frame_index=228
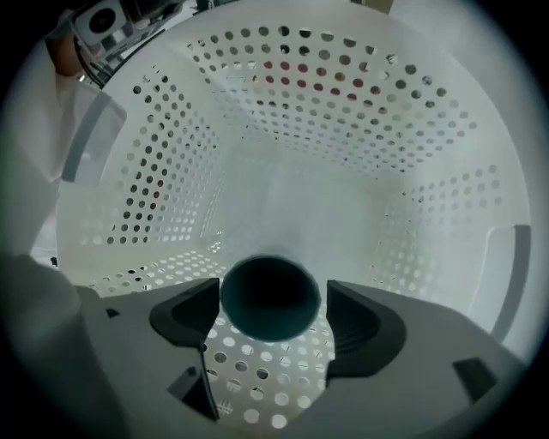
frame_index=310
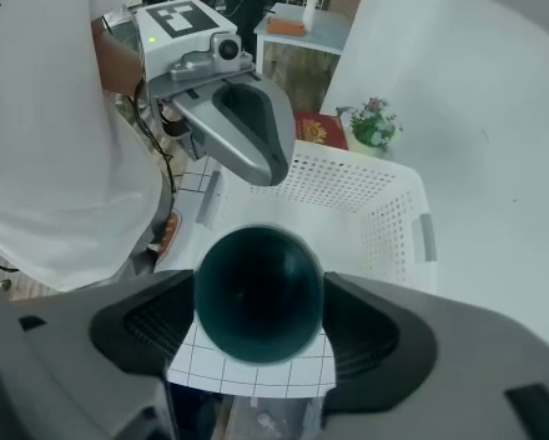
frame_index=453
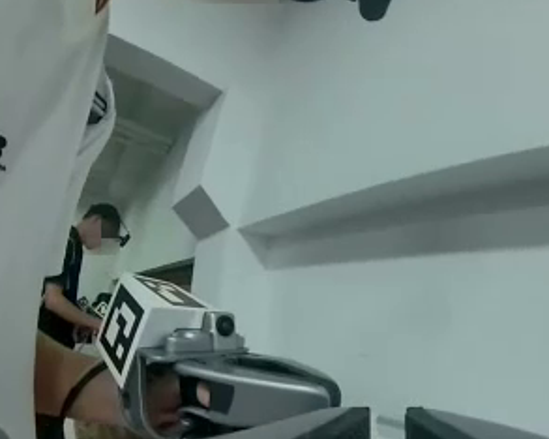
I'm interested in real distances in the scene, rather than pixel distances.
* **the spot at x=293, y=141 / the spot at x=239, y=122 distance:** 403 millimetres
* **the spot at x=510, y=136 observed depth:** 411 millimetres
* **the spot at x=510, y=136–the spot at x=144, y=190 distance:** 4632 millimetres
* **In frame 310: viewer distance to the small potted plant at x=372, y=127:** 443 millimetres
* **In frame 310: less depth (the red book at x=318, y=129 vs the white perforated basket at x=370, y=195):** the white perforated basket
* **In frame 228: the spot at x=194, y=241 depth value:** 238 millimetres
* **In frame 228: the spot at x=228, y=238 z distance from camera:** 240 millimetres
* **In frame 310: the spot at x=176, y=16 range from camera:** 90 millimetres
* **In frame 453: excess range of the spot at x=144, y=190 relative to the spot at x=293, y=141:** 3295 millimetres
